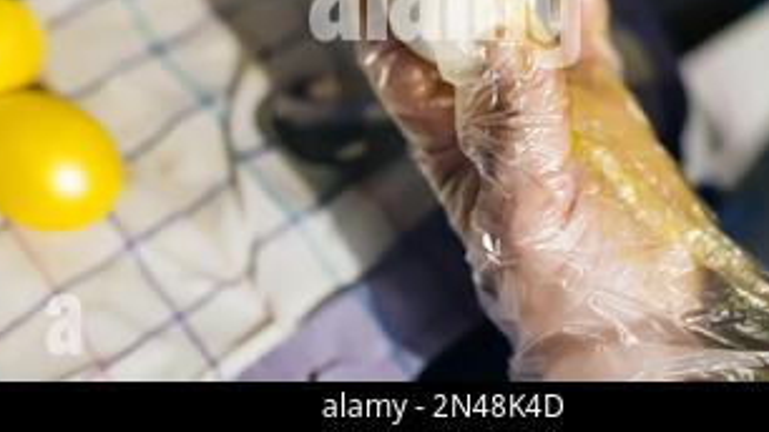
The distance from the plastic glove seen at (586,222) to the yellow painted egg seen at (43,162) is 6.8 in.
